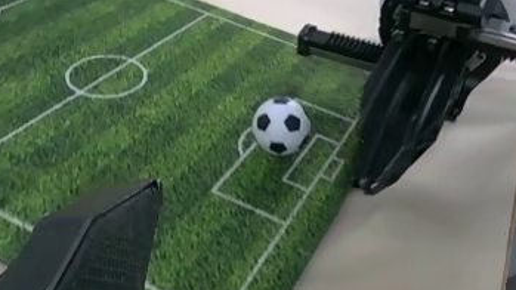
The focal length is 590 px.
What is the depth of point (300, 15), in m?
0.352
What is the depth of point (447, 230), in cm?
21.8
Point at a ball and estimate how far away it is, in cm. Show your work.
Position in the image: (283, 125)
Edge pixels: (266, 99), (293, 153)
Apparent span = √((293 − 266)² + (153 − 99)²) = 60 px
Physical span ≈ 2.4 cm
Distance from the camera = focal length × physical span / apparent span = 590 × 2.4 / 60 = 23.6 cm
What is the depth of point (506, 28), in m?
0.226
